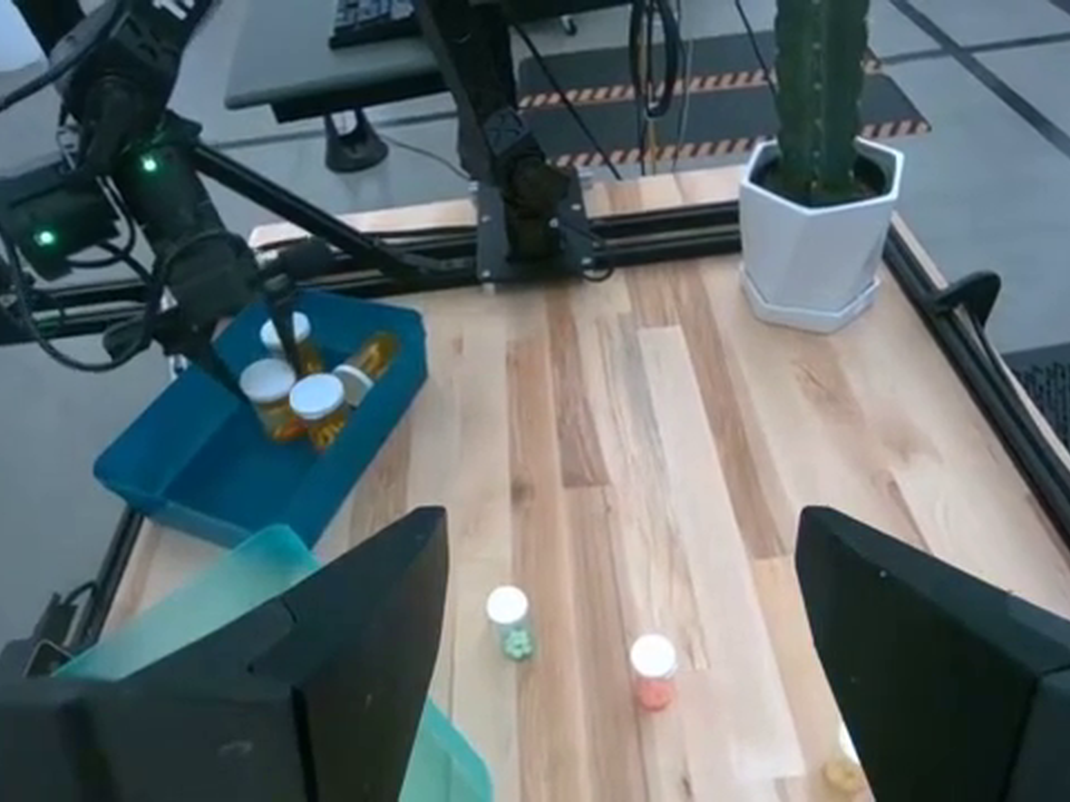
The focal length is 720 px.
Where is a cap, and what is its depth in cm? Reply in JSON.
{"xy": [268, 377], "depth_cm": 62.0}
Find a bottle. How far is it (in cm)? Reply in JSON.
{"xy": [319, 397], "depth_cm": 61.4}
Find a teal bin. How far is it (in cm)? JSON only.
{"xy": [268, 564], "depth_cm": 53.8}
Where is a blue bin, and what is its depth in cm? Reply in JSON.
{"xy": [219, 482], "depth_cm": 65.1}
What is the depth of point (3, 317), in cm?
80.2
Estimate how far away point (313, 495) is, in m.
0.573
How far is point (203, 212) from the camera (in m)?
0.543
